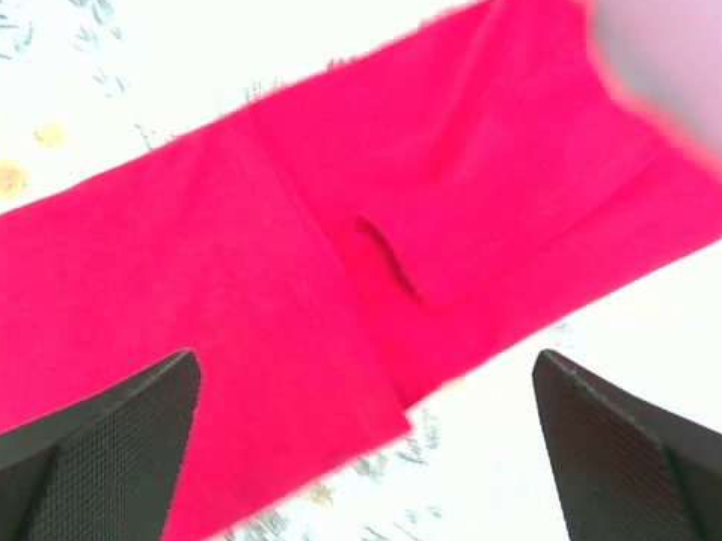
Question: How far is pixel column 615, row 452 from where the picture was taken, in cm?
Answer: 10

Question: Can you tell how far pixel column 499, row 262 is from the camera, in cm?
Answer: 34

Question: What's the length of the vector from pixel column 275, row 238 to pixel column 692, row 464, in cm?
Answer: 28

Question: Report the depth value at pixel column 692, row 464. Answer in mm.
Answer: 77

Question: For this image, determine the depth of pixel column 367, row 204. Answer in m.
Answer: 0.35

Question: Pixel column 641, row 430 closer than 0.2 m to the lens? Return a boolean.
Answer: true

